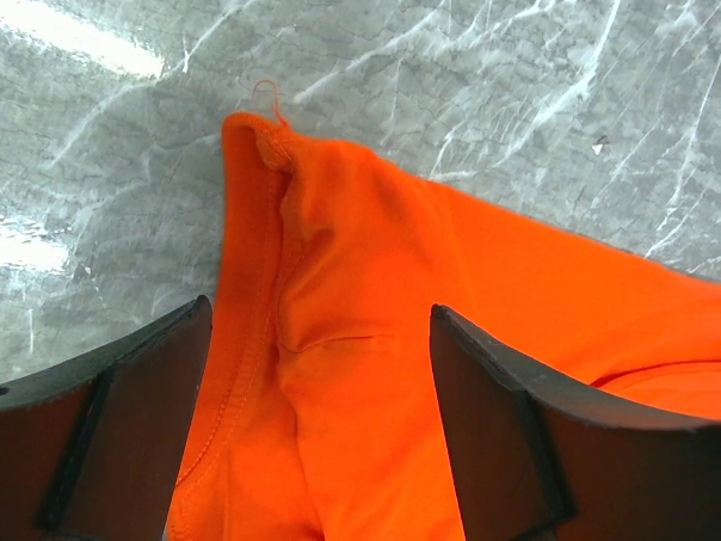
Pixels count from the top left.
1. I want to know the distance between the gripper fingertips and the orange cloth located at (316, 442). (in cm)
13.1 centimetres
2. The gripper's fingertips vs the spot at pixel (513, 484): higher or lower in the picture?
higher
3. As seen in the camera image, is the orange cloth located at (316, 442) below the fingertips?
yes
